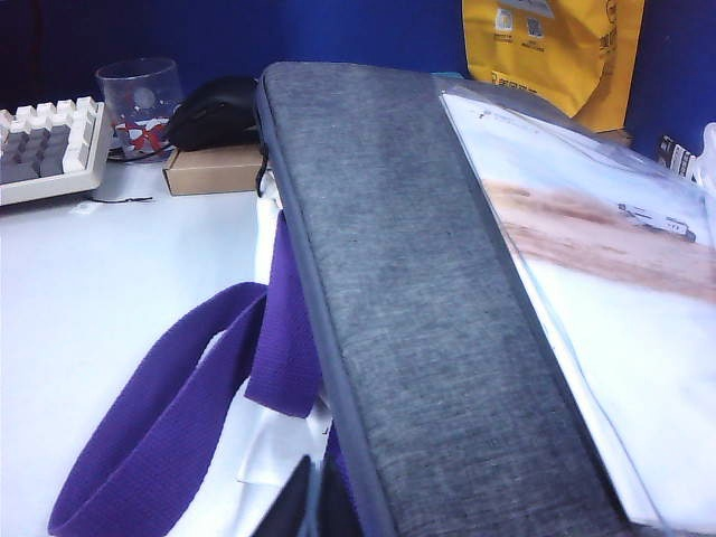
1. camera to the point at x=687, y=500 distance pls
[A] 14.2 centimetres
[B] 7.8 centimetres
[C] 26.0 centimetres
[A] 14.2 centimetres
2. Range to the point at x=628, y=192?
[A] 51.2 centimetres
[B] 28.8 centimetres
[B] 28.8 centimetres
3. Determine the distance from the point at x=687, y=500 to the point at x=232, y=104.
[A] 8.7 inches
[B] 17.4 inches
[B] 17.4 inches
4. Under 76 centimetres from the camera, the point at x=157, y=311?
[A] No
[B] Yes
[B] Yes
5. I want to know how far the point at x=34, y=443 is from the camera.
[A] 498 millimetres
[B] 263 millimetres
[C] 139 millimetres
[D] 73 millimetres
[B] 263 millimetres
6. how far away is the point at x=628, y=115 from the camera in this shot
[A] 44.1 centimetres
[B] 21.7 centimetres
[A] 44.1 centimetres
